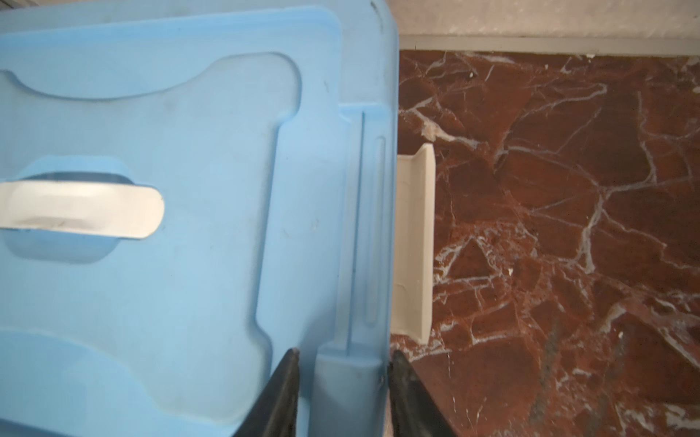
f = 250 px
how far between the point at (437, 287) and the point at (102, 166)
Give it in cm. Roughly 28.3 cm.
Now determine: the point at (102, 166) or the point at (437, 287), which is farther from the camera? The point at (437, 287).
the depth at the point at (66, 418) in cm? Roughly 12.1 cm.
Is the point at (569, 271) more than 10 cm from where the picture was taken? Write 1 for yes and 0 for no. 1
which of the point at (153, 16) and the point at (449, 165) does the camera see from farther away The point at (449, 165).
Say the depth of the point at (629, 54). Give it in cm. Roughly 27.2 cm.
